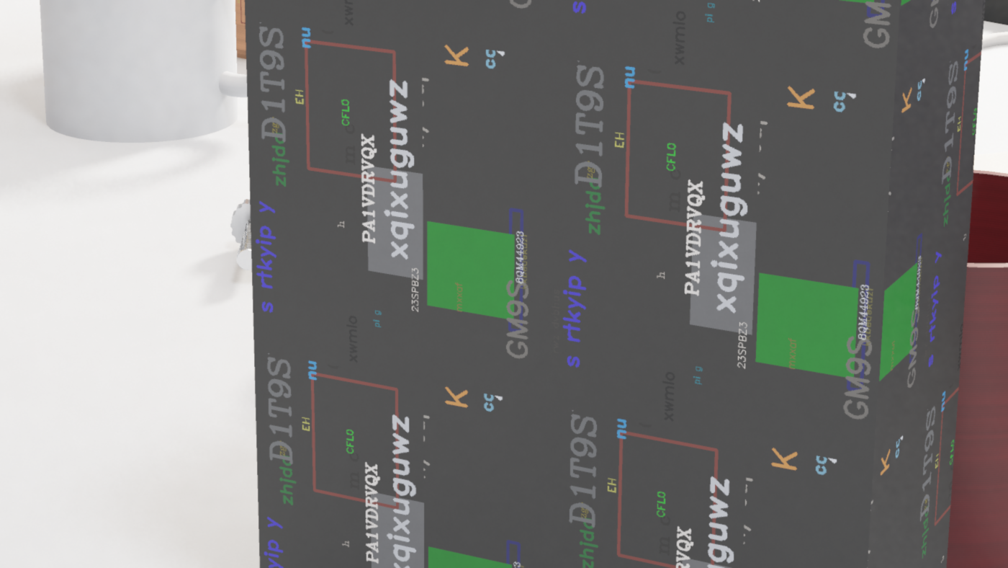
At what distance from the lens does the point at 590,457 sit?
1.831 ft

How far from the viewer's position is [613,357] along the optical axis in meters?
0.55

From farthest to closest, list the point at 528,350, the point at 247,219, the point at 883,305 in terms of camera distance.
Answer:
1. the point at 247,219
2. the point at 528,350
3. the point at 883,305

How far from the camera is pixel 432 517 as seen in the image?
1.912 feet

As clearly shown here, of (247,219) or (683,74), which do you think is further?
(247,219)

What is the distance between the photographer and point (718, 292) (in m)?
0.53

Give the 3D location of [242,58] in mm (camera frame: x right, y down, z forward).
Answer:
(-126, -108, 1188)

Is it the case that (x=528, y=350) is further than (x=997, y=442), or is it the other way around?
(x=997, y=442)

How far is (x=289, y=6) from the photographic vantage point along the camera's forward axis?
56.1 cm

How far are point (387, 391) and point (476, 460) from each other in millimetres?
27

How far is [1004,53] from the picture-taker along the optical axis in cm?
121.0

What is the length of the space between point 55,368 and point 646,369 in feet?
0.96

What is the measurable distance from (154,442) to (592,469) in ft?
0.67

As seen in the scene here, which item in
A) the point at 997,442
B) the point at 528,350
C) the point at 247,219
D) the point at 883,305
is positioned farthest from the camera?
the point at 247,219

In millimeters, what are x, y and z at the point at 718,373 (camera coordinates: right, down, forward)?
(47, 19, 537)

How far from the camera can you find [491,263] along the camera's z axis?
55.6 cm

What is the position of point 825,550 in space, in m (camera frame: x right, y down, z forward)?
(0.070, 0.058, 0.537)

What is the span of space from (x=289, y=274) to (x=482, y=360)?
0.05 metres

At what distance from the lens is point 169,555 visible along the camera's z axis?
0.65 meters

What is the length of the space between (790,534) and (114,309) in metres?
0.36

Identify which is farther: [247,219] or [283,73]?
[247,219]

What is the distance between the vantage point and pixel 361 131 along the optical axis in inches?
22.11
